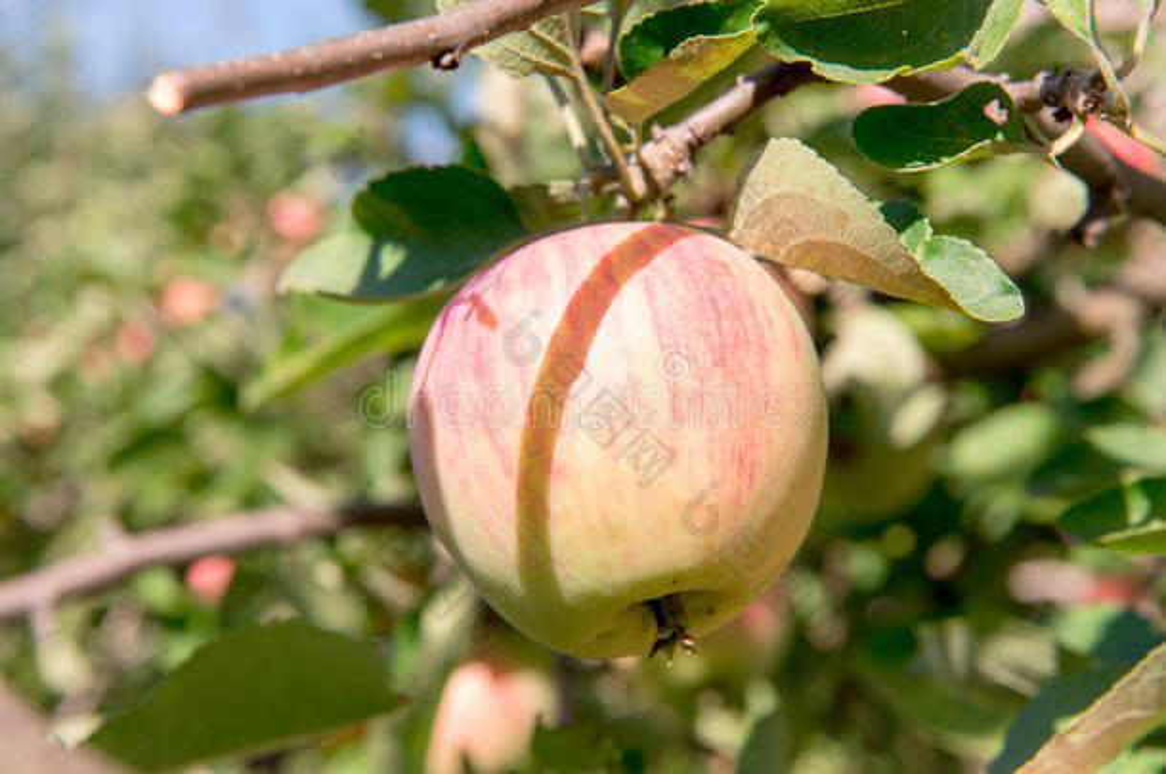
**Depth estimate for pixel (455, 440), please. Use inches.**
approximately 10.7in

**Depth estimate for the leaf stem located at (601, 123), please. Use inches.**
approximately 11.4in

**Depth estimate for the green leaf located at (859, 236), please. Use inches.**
approximately 10.0in

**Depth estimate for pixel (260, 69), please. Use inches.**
approximately 8.3in

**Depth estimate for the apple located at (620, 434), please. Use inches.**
approximately 10.2in

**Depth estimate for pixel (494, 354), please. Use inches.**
approximately 10.5in

